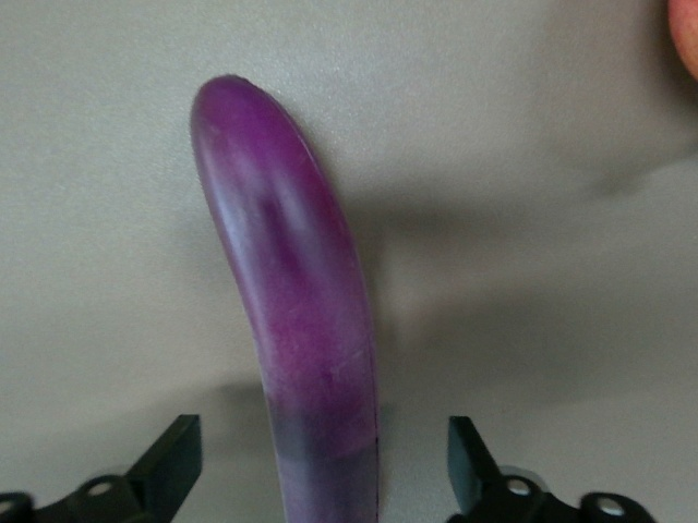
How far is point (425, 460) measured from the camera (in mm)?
178

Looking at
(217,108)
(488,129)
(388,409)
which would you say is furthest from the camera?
(388,409)

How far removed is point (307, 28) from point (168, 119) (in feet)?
0.19

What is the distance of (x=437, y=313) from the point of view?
164mm

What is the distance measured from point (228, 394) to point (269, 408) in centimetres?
3.5

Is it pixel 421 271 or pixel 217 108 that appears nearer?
pixel 217 108

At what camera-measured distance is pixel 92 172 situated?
15.2cm

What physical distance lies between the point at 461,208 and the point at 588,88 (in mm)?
59

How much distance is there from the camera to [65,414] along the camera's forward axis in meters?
0.17

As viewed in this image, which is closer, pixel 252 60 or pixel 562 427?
pixel 252 60

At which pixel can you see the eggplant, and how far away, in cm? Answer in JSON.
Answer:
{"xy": [301, 317], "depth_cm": 12.9}

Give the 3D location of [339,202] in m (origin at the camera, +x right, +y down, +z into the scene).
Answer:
(-0.005, -0.023, 0.155)

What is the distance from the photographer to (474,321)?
165mm

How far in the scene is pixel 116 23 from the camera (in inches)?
5.53

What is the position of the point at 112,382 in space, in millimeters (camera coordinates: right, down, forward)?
(-97, 47, 170)

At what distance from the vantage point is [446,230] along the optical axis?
6.17 inches

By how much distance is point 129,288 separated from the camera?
161mm

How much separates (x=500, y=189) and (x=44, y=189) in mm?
166
